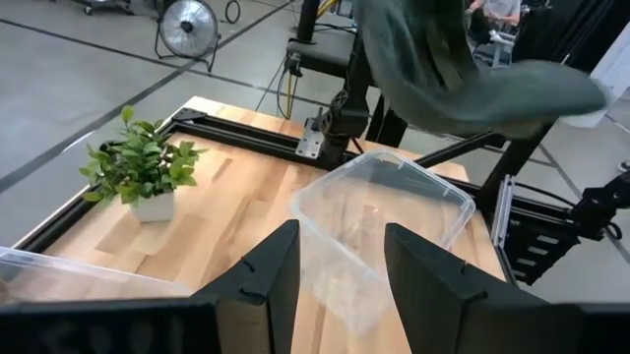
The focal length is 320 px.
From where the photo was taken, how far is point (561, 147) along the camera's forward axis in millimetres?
3124

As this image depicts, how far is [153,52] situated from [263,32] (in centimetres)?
155.6

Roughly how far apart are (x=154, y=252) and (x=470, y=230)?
59.5cm

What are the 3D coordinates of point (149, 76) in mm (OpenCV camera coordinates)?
(-1423, -879, 2672)

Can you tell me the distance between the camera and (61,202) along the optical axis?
1.531m

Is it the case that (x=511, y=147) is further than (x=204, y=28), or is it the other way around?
(x=204, y=28)

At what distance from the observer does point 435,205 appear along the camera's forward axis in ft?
1.829

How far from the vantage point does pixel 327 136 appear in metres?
0.691

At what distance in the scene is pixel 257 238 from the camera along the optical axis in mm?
539

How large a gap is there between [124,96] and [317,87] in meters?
1.615

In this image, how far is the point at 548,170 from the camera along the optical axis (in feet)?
8.901

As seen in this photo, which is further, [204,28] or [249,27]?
[249,27]

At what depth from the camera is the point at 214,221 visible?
547 millimetres

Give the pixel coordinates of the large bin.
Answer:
(380,224)

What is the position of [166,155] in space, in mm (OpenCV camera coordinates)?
(-227, -37, 479)

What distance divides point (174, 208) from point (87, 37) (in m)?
3.405

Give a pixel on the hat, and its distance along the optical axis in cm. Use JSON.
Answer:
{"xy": [463, 68], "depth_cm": 17.0}

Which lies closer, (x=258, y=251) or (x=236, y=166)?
(x=258, y=251)

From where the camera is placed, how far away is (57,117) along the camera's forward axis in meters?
2.021
